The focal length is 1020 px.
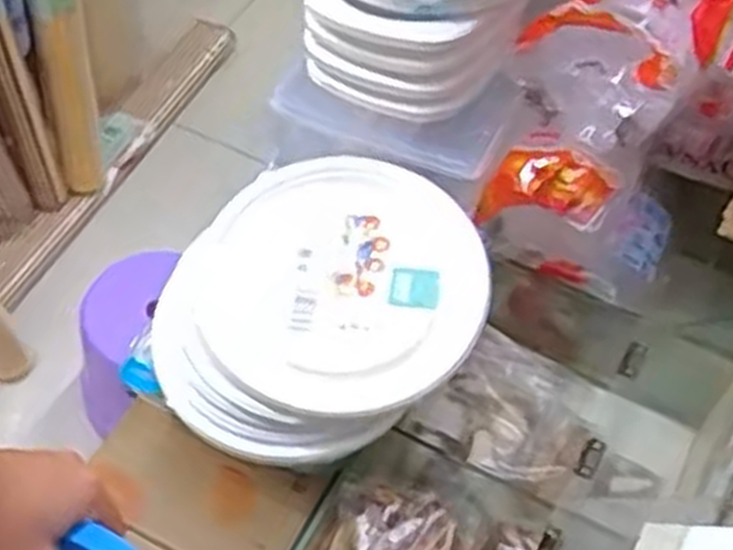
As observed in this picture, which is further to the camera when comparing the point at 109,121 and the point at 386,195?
the point at 109,121

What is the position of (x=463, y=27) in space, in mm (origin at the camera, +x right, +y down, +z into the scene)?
(69, -178, 752)

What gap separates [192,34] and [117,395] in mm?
870

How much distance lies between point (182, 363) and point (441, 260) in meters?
0.21

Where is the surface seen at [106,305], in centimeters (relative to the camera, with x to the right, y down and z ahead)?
(-36.0, 4.2, 139.8)

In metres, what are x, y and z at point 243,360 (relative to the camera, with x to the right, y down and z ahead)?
(-0.090, 0.062, 0.738)

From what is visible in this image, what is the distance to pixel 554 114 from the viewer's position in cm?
83.2

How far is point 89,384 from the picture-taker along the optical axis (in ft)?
4.53

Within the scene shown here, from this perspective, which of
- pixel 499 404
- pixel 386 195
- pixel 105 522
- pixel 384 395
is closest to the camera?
pixel 105 522

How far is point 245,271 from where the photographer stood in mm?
791

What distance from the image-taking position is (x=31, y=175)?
5.413 ft

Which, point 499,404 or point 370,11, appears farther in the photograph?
point 499,404

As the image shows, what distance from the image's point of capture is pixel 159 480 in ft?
2.83

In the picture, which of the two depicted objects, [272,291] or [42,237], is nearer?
[272,291]

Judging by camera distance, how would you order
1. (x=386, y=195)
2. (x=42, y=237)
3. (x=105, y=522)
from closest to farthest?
(x=105, y=522)
(x=386, y=195)
(x=42, y=237)

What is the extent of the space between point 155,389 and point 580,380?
1.281 feet

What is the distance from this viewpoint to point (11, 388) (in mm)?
1538

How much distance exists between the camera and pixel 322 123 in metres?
0.84

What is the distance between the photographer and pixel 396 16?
0.76m

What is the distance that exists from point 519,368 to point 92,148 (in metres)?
1.04

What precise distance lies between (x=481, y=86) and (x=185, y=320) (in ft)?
1.00

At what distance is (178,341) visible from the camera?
774 mm

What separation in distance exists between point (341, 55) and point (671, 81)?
0.24 m
